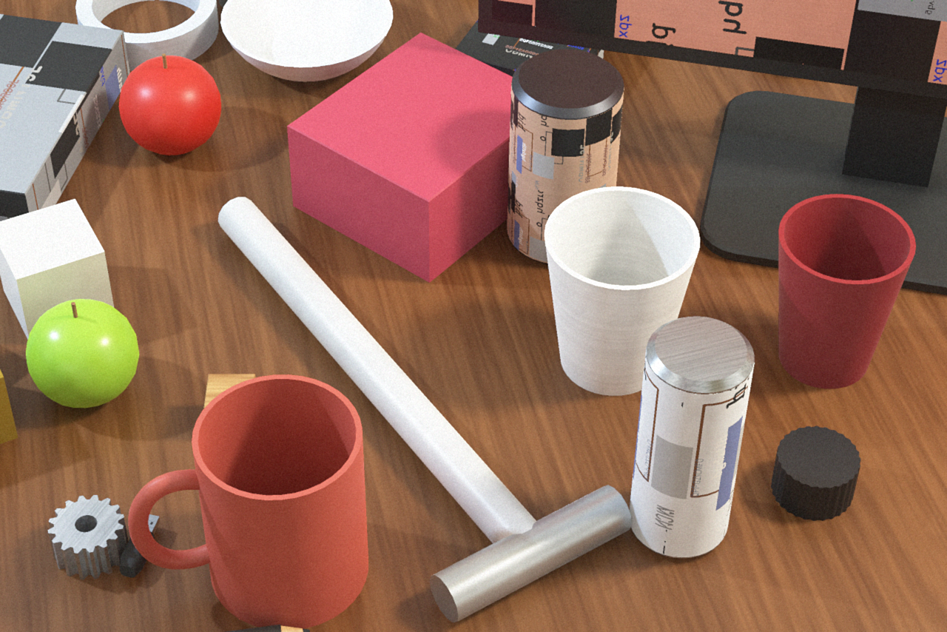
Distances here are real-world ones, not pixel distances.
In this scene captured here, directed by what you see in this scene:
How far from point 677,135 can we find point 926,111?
0.563 feet

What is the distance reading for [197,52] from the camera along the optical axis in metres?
1.303

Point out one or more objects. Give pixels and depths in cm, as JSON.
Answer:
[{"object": "can", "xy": [689, 435], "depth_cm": 91.5}, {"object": "cap", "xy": [815, 473], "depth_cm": 99.4}]

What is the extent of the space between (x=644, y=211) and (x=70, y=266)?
33.2 cm

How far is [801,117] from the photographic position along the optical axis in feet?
4.085

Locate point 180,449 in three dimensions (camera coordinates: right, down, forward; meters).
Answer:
(-0.164, 0.075, 1.038)

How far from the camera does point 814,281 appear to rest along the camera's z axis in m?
1.013

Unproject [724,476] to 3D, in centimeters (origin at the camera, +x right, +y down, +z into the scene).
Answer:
(12.8, 8.2, 94.5)

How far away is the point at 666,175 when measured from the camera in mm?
1215

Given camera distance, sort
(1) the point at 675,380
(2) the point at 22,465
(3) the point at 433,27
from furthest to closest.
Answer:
(3) the point at 433,27
(2) the point at 22,465
(1) the point at 675,380

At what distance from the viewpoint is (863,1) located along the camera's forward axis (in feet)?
3.609

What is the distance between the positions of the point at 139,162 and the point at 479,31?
24.0cm

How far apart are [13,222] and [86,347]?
0.389 feet

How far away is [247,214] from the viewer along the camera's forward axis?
3.756 ft

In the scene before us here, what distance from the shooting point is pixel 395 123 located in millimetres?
1146

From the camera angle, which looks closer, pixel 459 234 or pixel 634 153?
pixel 459 234

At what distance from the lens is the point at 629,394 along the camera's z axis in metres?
1.072

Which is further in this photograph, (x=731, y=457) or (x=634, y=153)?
(x=634, y=153)
